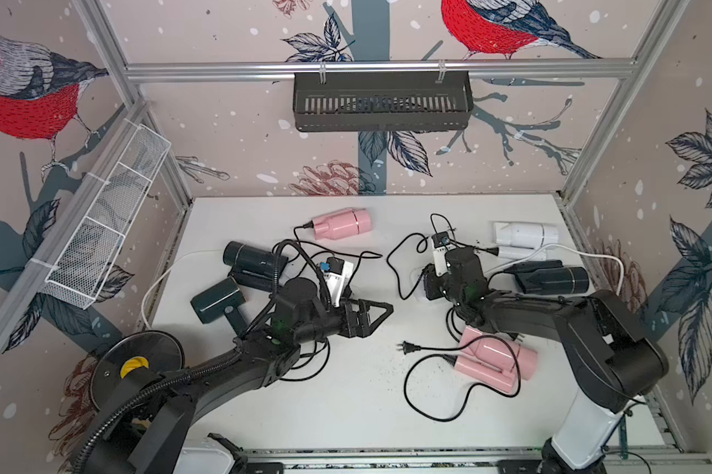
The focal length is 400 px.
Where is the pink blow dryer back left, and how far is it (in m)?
(338, 225), 1.088 m
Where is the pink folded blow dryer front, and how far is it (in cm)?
(495, 362), 86.2 cm
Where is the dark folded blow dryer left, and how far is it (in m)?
(258, 269), 1.012 m
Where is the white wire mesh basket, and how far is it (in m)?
(140, 155), 1.051 m
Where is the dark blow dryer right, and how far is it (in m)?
(551, 278), 0.968 m
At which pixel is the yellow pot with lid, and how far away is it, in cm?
(130, 363), 75.5 cm
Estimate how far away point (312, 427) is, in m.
0.846
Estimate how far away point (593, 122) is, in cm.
107.1
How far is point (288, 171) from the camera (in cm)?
120.6
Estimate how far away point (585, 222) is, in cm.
121.8
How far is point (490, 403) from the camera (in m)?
0.852
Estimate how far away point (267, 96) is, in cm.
101.5
